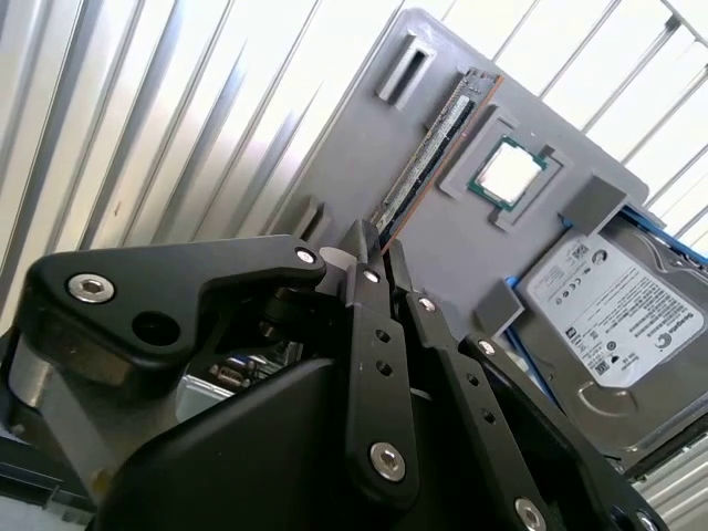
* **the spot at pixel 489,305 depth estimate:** 317mm
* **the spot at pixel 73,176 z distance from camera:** 277mm
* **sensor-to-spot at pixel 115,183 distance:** 279mm
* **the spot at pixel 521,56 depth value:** 256mm
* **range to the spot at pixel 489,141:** 262mm
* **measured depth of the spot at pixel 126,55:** 245mm
